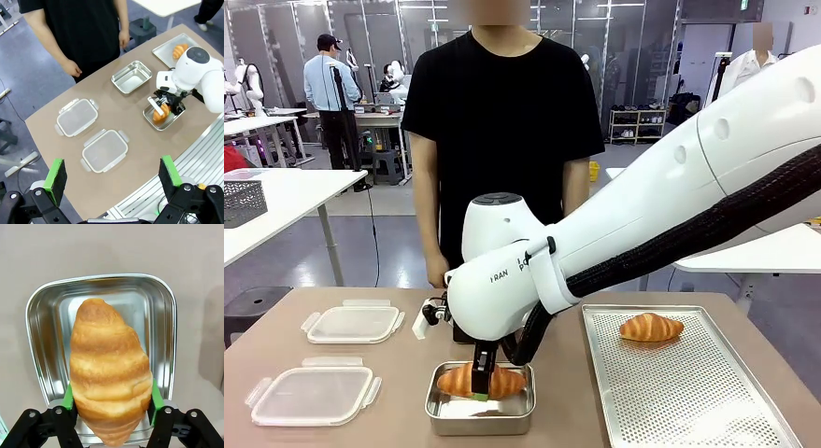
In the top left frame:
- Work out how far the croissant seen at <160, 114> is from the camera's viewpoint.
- Close to 0.58 m.
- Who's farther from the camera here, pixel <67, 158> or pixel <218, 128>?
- Pixel <218, 128>.
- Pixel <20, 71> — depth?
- I'd estimate 2.07 m.
